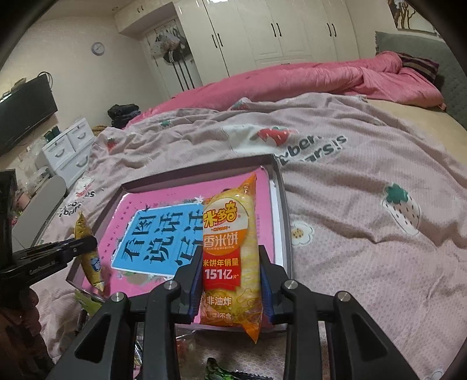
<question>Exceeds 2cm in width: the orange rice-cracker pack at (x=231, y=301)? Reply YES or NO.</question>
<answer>YES</answer>
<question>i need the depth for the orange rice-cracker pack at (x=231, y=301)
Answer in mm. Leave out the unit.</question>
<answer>87</answer>
